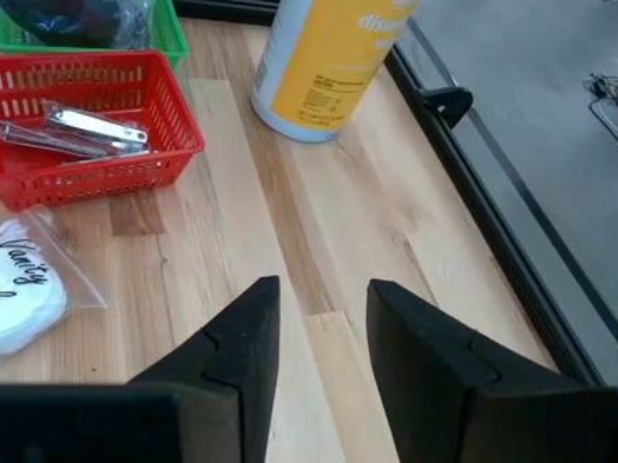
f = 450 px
**If the green tray @ (6, 35) were pushed sideways toward the image's middle, would it go left or right? Answer in JSON.**
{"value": "right"}

**Suppose a fan blew on the red tray @ (112, 83) from the side that faces the centre of the picture. Which way would it get pushed, left or right? Answer in JSON.**
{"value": "left"}

